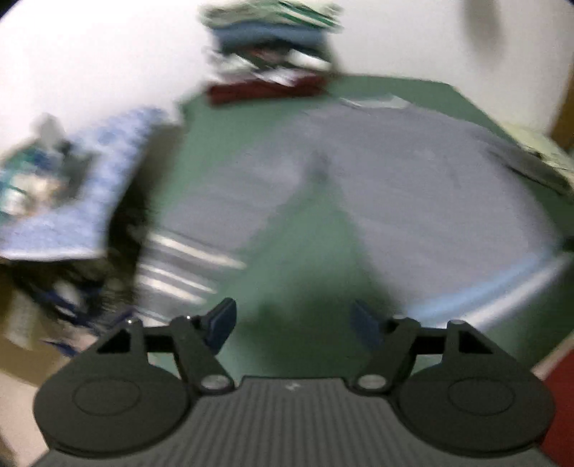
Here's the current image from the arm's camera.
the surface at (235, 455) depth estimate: 3.6 cm
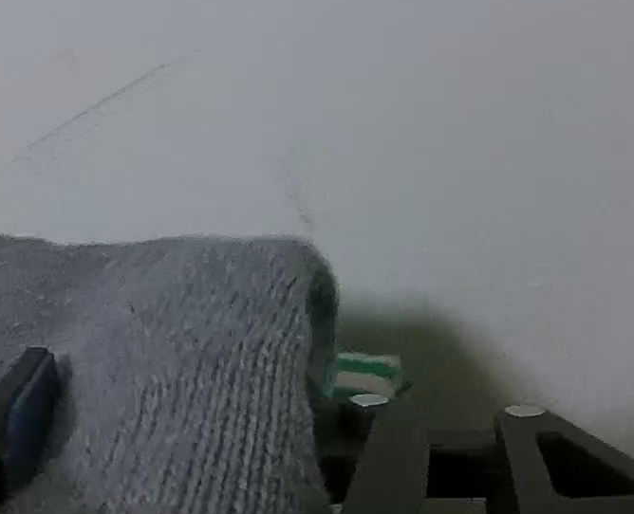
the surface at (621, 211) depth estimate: 30.2 cm
